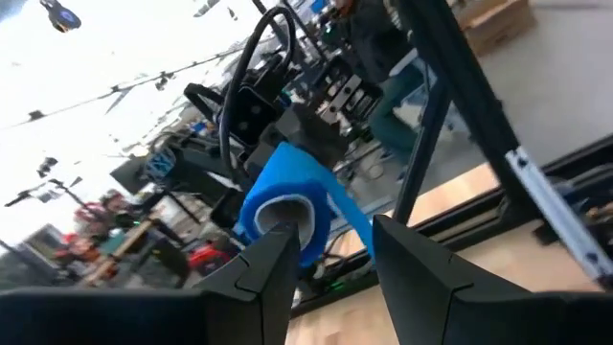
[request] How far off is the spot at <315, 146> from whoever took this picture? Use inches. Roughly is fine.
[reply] 10 in
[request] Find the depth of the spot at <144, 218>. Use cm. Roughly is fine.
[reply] 355 cm
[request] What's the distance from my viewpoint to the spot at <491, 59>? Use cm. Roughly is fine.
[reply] 298 cm
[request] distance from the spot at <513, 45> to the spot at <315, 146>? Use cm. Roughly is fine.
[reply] 352 cm
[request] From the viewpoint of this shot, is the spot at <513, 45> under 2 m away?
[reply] no
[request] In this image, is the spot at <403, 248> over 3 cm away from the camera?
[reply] yes
